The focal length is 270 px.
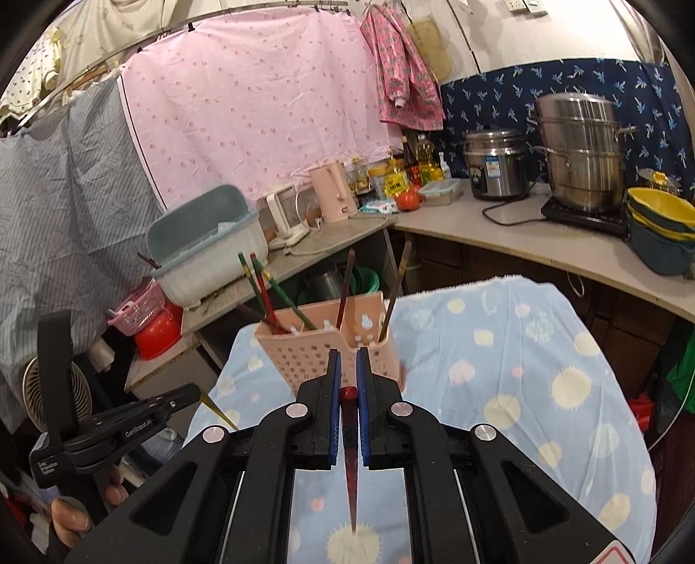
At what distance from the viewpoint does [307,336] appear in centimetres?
33.2

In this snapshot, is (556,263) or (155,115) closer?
(556,263)

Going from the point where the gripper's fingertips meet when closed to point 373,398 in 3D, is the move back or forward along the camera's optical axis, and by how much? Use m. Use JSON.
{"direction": "back", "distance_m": 0.043}

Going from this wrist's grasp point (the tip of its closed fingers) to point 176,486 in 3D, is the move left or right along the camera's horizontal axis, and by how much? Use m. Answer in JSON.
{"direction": "left", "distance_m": 0.046}

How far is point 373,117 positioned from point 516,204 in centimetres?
83.8

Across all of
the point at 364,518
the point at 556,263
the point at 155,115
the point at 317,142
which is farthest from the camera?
the point at 317,142

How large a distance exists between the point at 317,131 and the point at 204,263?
0.766 m

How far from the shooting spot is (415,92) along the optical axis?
3.303 ft

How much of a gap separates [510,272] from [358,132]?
0.976 metres

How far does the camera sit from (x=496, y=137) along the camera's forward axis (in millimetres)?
713

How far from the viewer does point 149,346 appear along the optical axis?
75.6 centimetres

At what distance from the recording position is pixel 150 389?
69.4cm

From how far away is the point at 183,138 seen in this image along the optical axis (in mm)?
771

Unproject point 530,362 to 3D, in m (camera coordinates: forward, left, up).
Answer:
(0.324, -0.267, -0.105)

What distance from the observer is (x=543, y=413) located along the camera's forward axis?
0.824 feet

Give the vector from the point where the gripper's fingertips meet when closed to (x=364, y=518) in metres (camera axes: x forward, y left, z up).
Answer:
(0.100, -0.016, -0.225)

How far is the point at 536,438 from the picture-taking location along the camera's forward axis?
23.0cm

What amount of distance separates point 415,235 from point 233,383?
0.857 meters

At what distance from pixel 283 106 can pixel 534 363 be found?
48.10 inches

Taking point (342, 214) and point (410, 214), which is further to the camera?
point (342, 214)

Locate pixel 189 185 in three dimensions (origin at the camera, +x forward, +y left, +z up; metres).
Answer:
(0.862, 0.627, 0.419)

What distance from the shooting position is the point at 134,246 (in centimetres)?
79.4

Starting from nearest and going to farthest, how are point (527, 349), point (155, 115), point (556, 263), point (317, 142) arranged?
point (527, 349) → point (556, 263) → point (155, 115) → point (317, 142)

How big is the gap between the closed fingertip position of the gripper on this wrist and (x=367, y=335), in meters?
0.271

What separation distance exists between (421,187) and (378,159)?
354 millimetres

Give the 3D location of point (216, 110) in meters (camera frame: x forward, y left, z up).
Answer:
(0.787, 0.523, 0.713)

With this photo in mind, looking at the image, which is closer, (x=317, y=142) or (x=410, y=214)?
(x=410, y=214)
